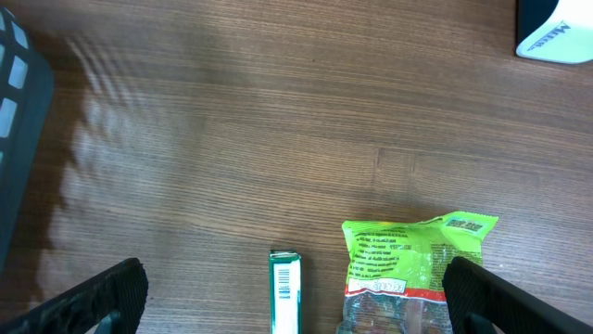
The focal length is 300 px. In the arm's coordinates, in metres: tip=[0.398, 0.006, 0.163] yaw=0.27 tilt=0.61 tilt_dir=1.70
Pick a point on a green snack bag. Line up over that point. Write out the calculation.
Green snack bag: pixel (402, 253)
Spot straight below the gripper: (277, 233)
Offset right in the image ≈ 0.100 m
Offset up in the image ≈ -0.014 m
Image right, in the arm's axes = (cos(yaw), sin(yaw)) = (cos(0.27), sin(0.27)) = (0.964, 0.267)
Image up, in the arm's axes = (-sin(yaw), cos(yaw)) = (-0.267, 0.964)
Move = offset right × image right + offset up × image up = 0.100 × (0.964, 0.267) + (-0.014) × (-0.267, 0.964) = (0.100, 0.013) m
New position = tip + move = (0.398, 0.006) + (0.100, 0.013) = (0.498, 0.019) m
Distance to move = √(0.100² + 0.013²) = 0.101 m
Lined up already (within 0.02 m)? 0.101 ≥ 0.02, so no
